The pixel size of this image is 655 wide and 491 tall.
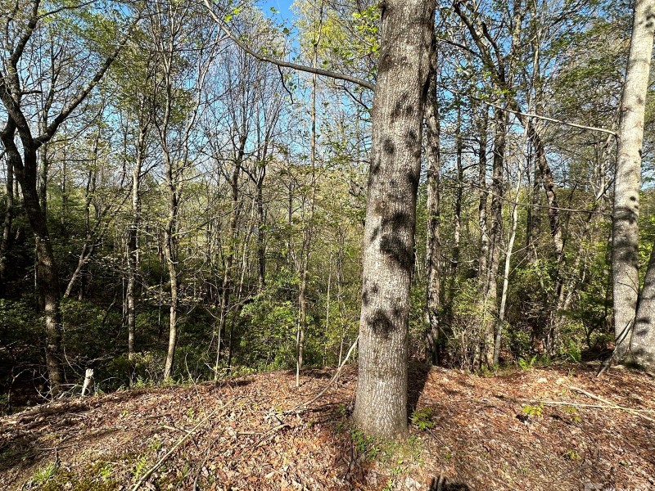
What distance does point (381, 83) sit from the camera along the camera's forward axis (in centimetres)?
244

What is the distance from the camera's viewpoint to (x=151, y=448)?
234cm

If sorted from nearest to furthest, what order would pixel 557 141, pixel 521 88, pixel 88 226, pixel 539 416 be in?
pixel 539 416
pixel 521 88
pixel 557 141
pixel 88 226

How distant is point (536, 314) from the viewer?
8514mm

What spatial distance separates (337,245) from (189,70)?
668 cm

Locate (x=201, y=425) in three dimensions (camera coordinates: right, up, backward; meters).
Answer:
(-1.22, -1.71, -2.72)

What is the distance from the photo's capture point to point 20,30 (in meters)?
5.89

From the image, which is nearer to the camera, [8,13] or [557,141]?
[8,13]

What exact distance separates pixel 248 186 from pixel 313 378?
9749 millimetres

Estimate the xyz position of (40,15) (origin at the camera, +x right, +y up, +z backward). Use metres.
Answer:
(-5.11, 4.08, -4.79)

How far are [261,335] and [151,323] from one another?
648 centimetres

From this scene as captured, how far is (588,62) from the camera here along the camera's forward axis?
6991 millimetres

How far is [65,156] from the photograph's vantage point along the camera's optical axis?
13484 mm

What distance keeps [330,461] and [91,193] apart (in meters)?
11.0

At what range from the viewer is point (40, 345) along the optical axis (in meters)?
6.30

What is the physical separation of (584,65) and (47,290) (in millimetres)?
11620

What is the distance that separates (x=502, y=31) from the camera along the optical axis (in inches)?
272

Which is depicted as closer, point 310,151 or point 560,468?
point 560,468

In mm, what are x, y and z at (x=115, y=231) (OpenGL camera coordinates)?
(-6132, 407, -7976)

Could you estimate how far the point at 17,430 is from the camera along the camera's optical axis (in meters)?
2.53

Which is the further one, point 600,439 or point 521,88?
point 521,88

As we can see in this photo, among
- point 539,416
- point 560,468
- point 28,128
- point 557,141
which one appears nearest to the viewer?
point 560,468

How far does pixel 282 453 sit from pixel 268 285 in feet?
23.5
